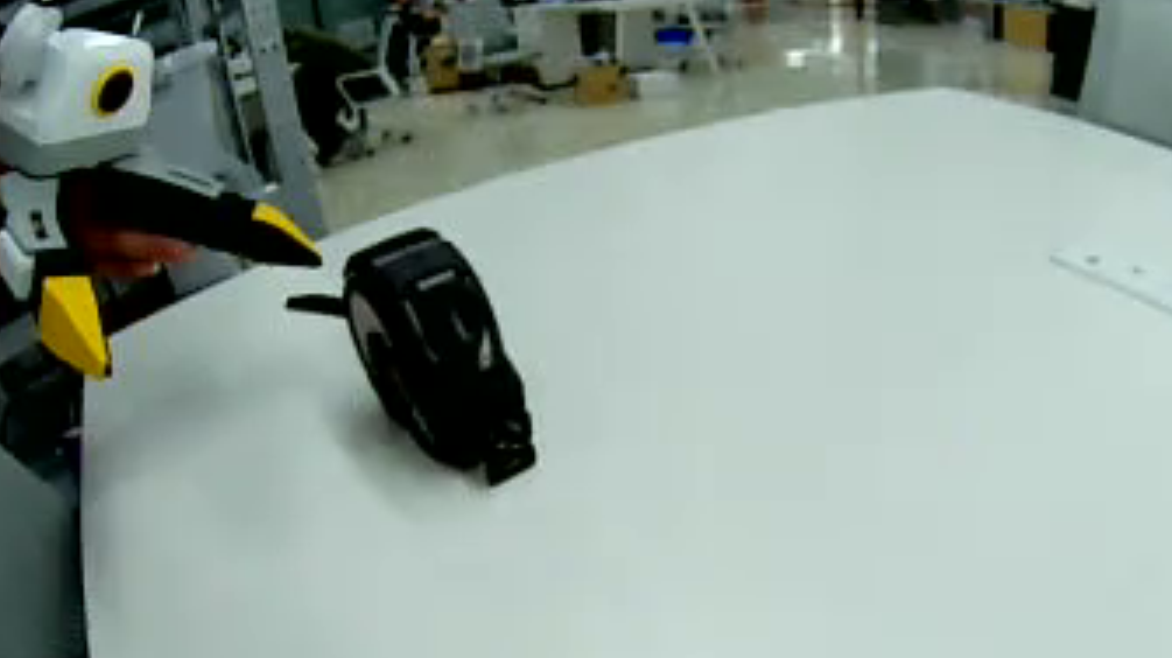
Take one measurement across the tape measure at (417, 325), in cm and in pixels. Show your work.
Physical size ≈ 11.6 cm
Edges: (354, 256), (533, 454)
Size in pixels = √((533 − 354)² + (454 − 256)²) = 267 px
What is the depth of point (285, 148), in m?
0.996
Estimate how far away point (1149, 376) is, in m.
0.296
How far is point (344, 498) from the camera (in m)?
0.306
